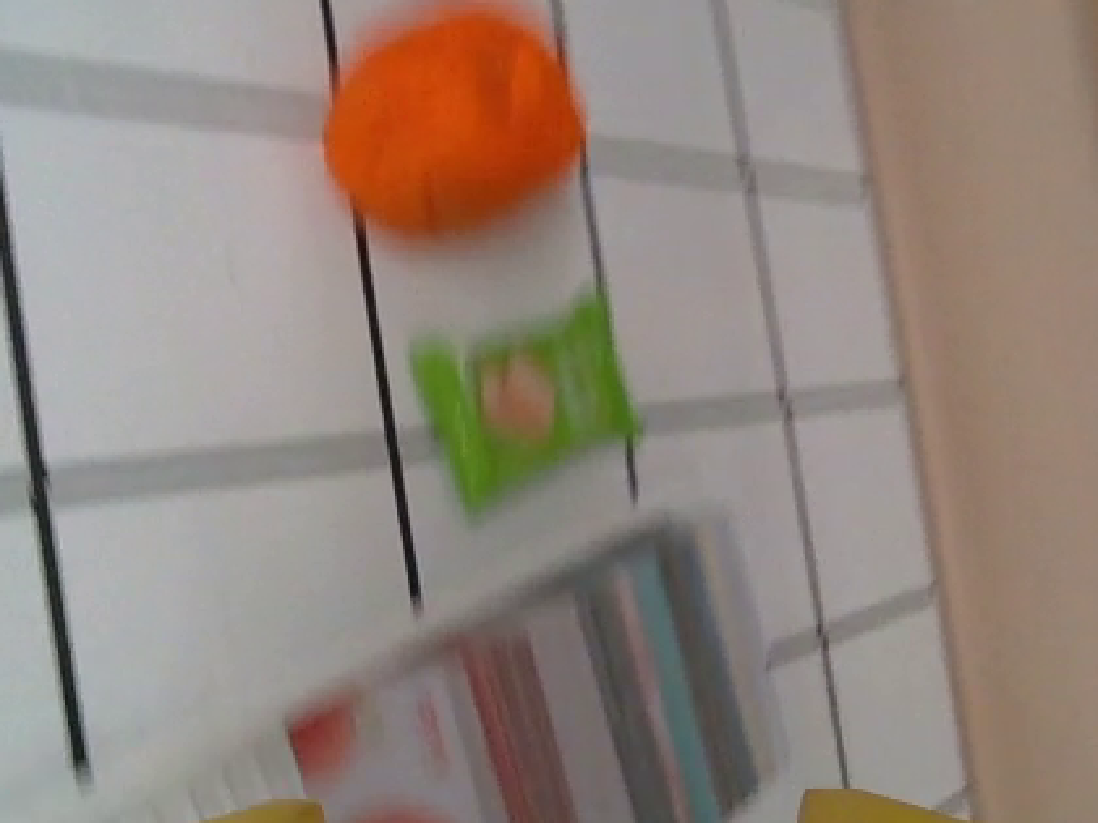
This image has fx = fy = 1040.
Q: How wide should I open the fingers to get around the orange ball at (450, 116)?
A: The estimated width of the orange ball at (450, 116) is 0.073 m.
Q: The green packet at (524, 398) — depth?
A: Along the camera's viewing axis, the green packet at (524, 398) is 0.323 m out.
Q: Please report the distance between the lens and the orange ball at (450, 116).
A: The camera sees the orange ball at (450, 116) at a depth of 0.273 m.
